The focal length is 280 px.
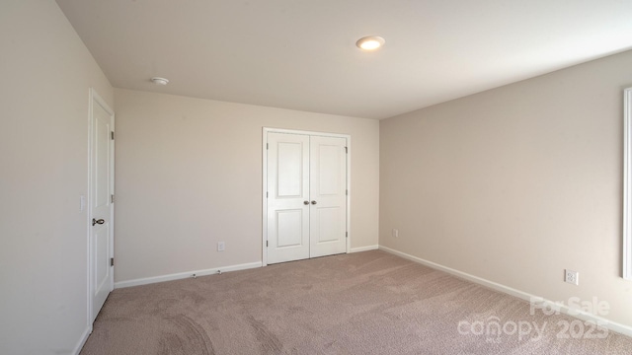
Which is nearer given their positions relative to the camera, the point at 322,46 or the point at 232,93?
the point at 322,46

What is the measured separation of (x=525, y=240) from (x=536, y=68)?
1.75 m

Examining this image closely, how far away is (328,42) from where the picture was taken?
2.20m

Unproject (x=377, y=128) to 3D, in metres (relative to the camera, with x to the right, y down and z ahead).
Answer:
(1.13, -0.89, 5.14)

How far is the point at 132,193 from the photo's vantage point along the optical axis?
11.2 ft

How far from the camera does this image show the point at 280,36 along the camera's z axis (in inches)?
83.3

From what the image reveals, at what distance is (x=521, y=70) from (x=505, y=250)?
195 centimetres

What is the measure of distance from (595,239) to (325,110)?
3.45 metres

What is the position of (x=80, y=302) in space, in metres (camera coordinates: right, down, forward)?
(-1.78, 0.94, 2.12)

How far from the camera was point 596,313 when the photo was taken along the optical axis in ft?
8.26

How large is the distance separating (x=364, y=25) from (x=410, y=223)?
130 inches

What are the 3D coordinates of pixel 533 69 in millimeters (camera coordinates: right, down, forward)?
(2100, -1043, 2709)

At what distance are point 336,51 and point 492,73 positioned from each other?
1665 millimetres

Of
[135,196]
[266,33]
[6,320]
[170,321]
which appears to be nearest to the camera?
[6,320]

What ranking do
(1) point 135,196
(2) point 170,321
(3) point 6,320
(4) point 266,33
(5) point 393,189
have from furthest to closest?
(5) point 393,189 > (1) point 135,196 > (2) point 170,321 > (4) point 266,33 > (3) point 6,320

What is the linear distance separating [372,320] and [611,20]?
9.37 feet

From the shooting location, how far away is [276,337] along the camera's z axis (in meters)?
2.31

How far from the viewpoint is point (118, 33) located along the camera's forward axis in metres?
2.06

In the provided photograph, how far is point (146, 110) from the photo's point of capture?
3461mm

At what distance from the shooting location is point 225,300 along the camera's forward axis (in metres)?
3.00

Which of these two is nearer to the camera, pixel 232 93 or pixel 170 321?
pixel 170 321

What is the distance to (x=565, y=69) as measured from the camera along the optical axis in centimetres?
268

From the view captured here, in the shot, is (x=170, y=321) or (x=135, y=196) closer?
(x=170, y=321)
